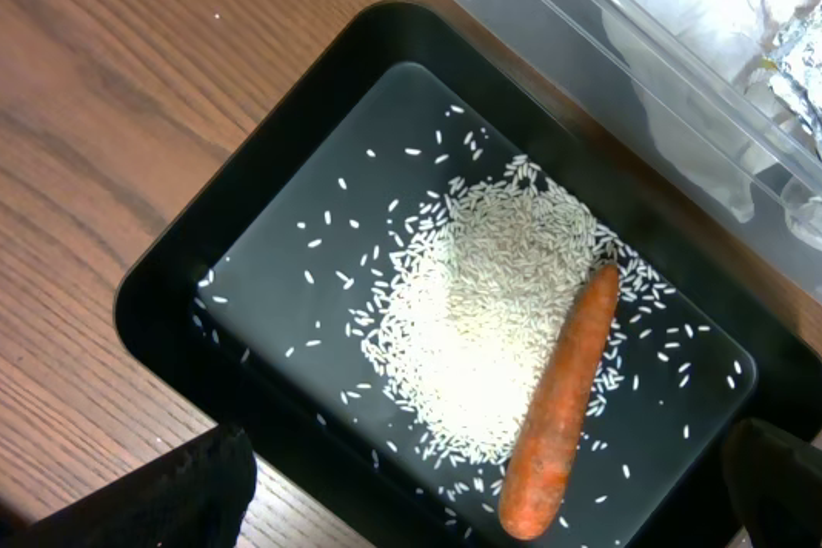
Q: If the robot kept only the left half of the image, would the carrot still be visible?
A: no
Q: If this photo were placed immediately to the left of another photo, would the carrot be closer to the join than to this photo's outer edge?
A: yes
